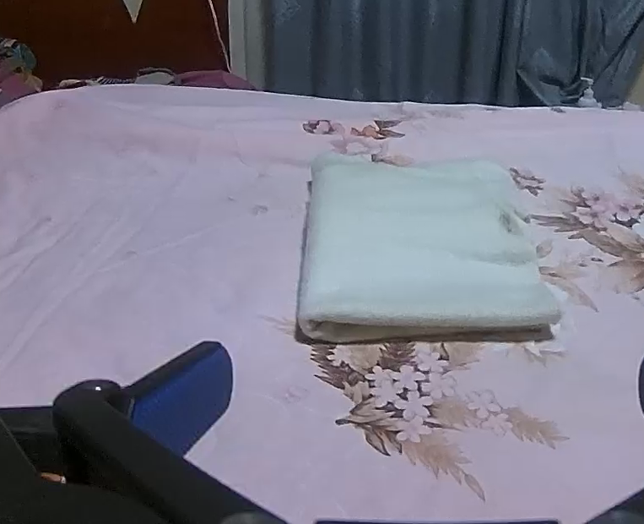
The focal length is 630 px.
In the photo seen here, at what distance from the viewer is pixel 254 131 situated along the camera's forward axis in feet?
2.429

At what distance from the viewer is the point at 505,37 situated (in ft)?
5.653

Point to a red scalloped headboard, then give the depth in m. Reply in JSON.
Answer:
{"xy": [91, 8], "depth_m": 1.887}

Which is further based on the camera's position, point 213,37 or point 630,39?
point 213,37

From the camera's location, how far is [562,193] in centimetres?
61.4

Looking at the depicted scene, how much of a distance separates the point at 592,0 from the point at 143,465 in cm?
192.4

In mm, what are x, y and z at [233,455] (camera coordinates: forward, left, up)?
(340, 52, -108)

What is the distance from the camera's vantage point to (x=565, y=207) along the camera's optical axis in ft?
1.933

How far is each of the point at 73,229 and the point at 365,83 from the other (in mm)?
1458

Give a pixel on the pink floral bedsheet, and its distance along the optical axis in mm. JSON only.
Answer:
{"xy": [32, 253], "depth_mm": 524}

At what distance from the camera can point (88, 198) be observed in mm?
607

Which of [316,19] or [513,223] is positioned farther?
[316,19]

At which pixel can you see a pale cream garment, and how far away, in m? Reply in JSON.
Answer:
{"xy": [420, 248], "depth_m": 0.476}

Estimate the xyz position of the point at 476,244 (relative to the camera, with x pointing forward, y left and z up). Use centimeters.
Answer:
(47.8, -11.9, 1.3)

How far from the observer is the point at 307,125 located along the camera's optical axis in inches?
29.85

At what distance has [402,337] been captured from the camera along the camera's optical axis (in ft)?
1.401

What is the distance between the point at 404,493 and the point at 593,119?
26.16 inches

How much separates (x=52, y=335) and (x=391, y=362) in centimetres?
24.3

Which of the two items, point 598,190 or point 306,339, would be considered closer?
point 306,339

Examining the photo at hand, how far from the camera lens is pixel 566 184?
635 millimetres
